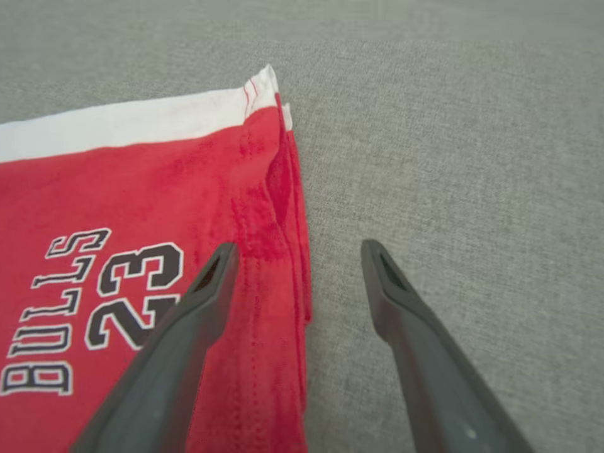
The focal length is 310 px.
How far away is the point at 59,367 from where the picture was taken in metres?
0.09

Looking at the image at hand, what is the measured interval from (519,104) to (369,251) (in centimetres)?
12.5

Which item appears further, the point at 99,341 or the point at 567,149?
the point at 567,149

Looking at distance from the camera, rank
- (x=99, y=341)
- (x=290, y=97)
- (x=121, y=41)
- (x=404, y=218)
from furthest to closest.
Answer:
1. (x=121, y=41)
2. (x=290, y=97)
3. (x=404, y=218)
4. (x=99, y=341)

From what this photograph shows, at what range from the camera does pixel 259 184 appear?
0.12 meters

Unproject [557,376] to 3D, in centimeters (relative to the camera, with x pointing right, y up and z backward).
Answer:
(8.5, -5.0, -10.4)

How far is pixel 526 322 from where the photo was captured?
0.11 m

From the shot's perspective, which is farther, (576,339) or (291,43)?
(291,43)

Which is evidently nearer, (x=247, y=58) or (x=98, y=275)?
(x=98, y=275)

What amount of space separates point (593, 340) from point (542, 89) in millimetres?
126

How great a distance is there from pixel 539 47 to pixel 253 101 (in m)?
0.17

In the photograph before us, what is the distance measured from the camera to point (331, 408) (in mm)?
102

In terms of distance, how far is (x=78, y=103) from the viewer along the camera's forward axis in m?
0.17

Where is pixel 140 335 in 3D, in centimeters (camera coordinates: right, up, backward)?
(-5.2, -3.5, -9.7)

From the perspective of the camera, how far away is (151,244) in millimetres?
115

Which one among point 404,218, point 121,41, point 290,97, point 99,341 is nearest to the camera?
point 99,341

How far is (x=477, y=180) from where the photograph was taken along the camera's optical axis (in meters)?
0.14

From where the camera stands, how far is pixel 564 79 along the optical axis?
0.550 ft

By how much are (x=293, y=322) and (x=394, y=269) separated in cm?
3.7

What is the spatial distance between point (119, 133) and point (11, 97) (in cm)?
9.3

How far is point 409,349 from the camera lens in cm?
7.3

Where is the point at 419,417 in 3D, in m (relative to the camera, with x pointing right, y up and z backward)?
(0.025, -0.040, -0.066)

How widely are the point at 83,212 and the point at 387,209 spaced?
12.8 cm
